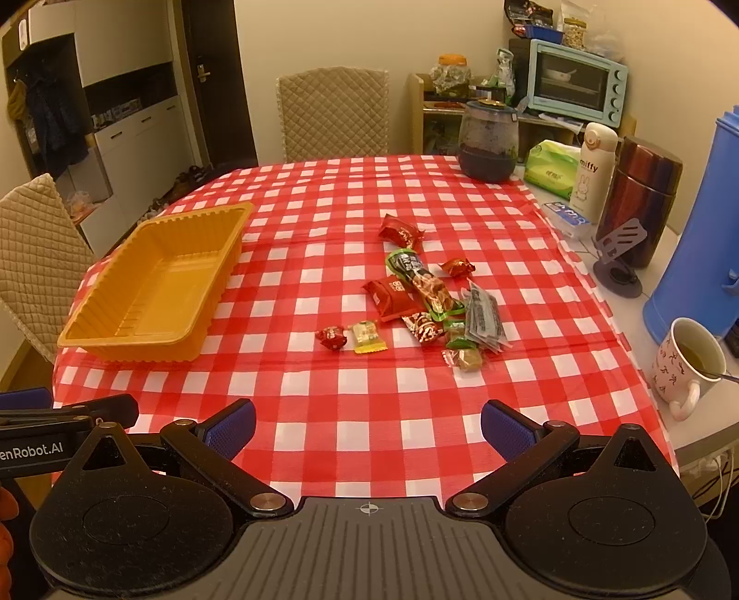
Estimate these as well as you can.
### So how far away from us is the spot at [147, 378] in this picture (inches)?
12.8in

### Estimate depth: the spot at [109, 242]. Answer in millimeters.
1820mm

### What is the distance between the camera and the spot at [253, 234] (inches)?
20.6in

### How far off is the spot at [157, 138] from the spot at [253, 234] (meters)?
2.653m

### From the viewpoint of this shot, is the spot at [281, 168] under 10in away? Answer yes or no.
No

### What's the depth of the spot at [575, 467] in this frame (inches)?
3.0in

